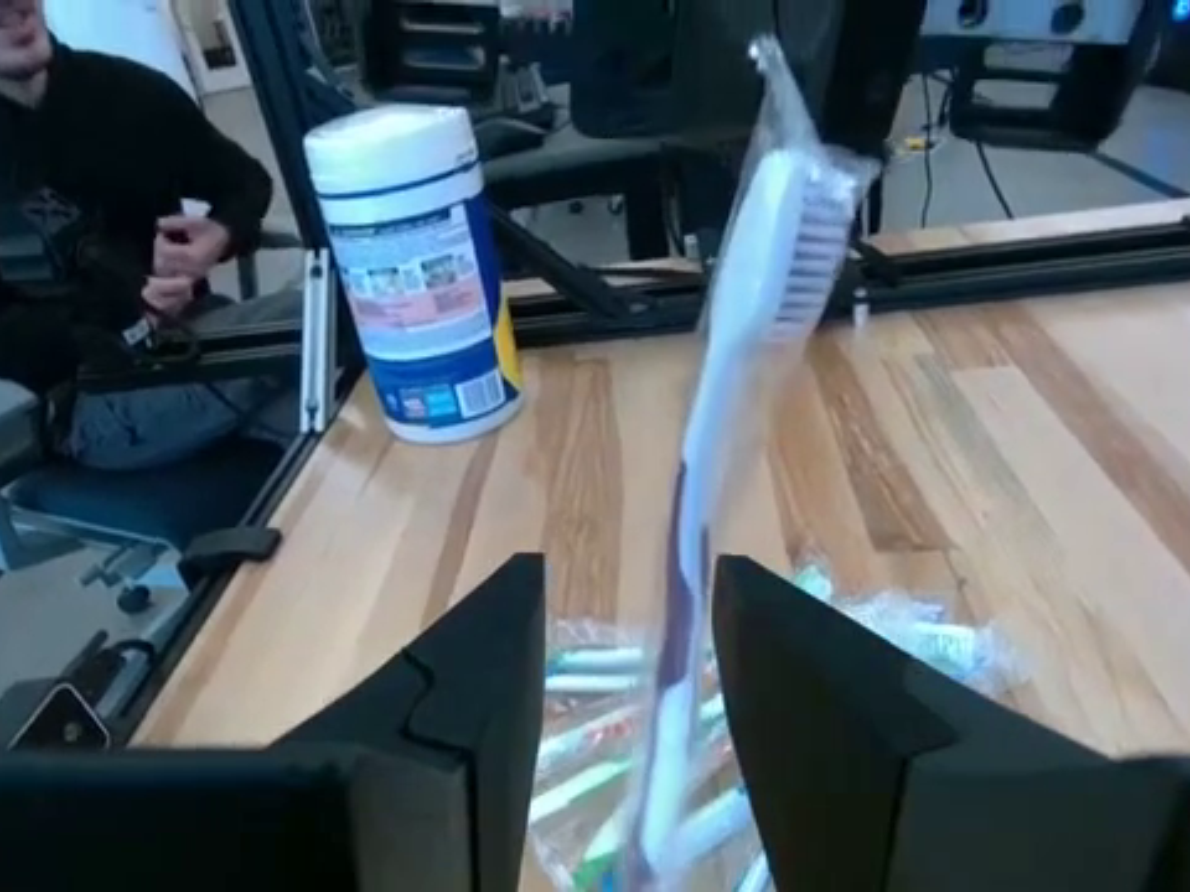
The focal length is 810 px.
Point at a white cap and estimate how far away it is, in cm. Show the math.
Location: (390, 147)
Edges: (309, 160), (473, 133)
Span in the image = √((473 - 309)² + (160 - 133)²) = 166 px
Physical span ≈ 10.3 cm
Distance = focal length × physical span / span in the image = 810 × 10.3 / 166 = 50.3 cm
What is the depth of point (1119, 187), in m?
3.264
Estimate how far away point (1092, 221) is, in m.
0.711
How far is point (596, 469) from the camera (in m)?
0.520
